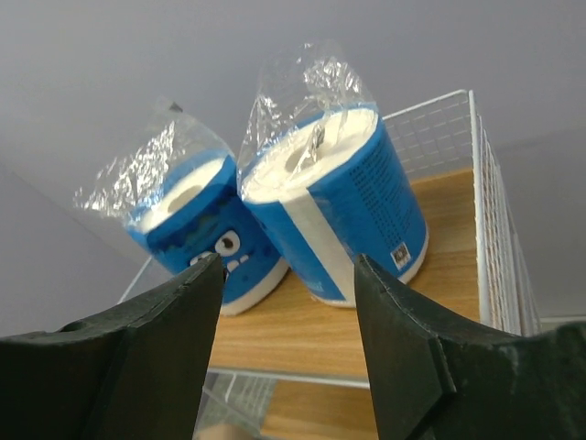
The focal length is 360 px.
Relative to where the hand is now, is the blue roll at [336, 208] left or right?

right

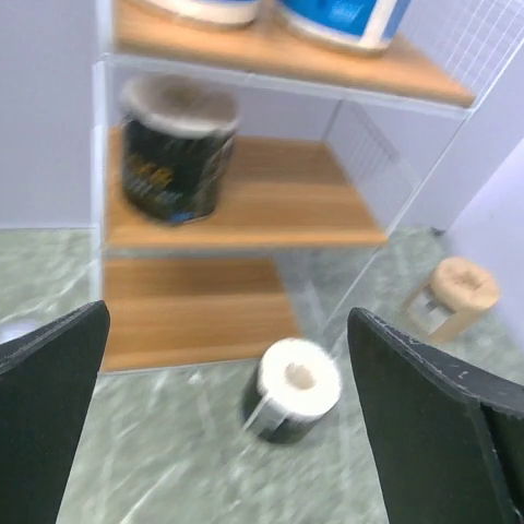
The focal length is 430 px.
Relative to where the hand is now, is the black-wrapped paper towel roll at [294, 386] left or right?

right

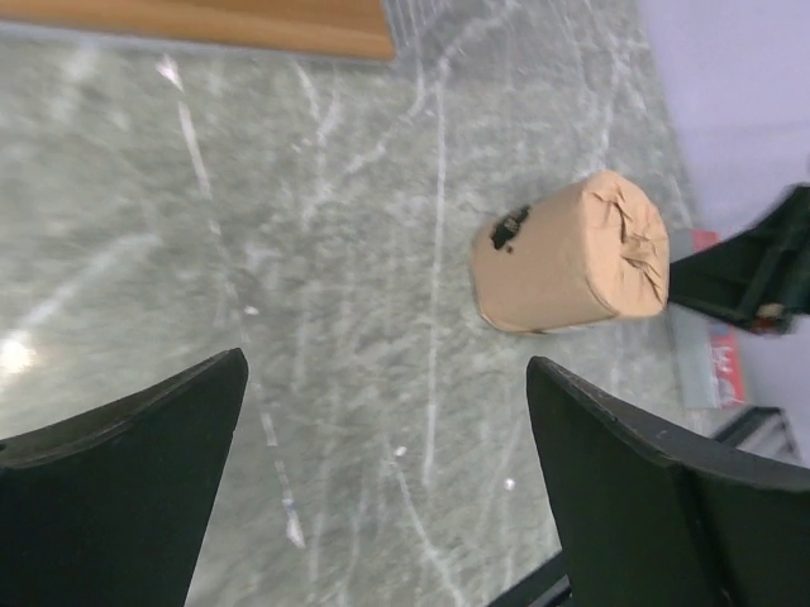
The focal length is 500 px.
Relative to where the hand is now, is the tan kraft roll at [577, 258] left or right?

right

